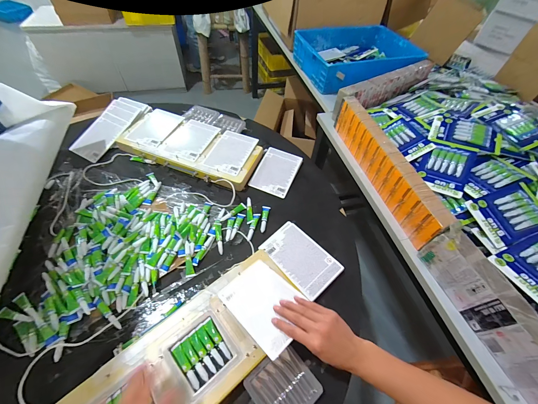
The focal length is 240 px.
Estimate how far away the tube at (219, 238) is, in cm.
60.4
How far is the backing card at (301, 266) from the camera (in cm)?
58.0
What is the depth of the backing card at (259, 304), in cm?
45.8
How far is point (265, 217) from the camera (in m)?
0.64
